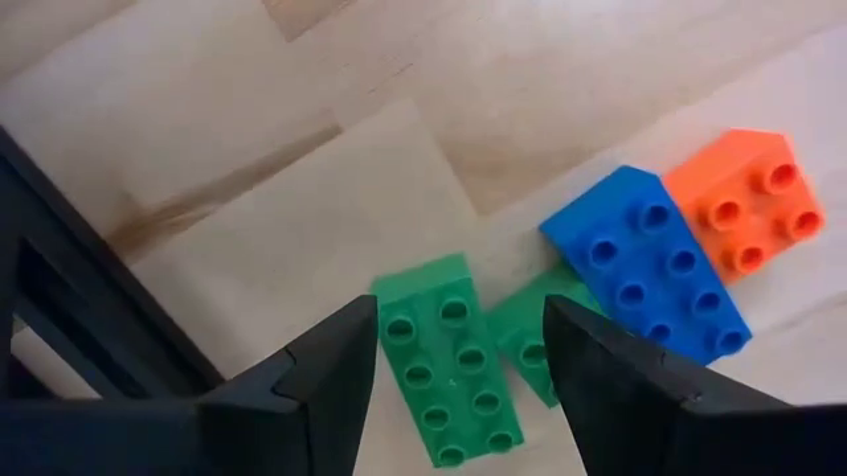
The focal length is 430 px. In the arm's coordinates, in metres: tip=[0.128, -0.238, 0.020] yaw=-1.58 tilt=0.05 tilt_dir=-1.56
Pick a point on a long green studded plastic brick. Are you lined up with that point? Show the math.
Long green studded plastic brick: pixel (444, 357)
Going straight down, the gripper lands at: (461, 301)
Offset right in the picture ≈ -0.005 m
Offset up in the picture ≈ -0.017 m
Picture right, in the arm's axes = (cos(yaw), sin(yaw)) = (cos(-1.58), sin(-1.58)) = (-0.009, -1.000)
Picture up, in the arm's axes = (-sin(yaw), cos(yaw)) = (1.000, -0.009)
Move = offset right × picture right + offset up × picture up = -0.005 × (-0.009, -1.000) + (-0.017) × (1.000, -0.009) = (-0.017, 0.005) m
Goal = tip + move = (0.128, -0.238) + (-0.017, 0.005) = (0.111, -0.233) m
Distance to move = √((-0.017)² + 0.005²) = 0.018 m
Lined up (within 0.02 m)? 0.018 < 0.02, so yes
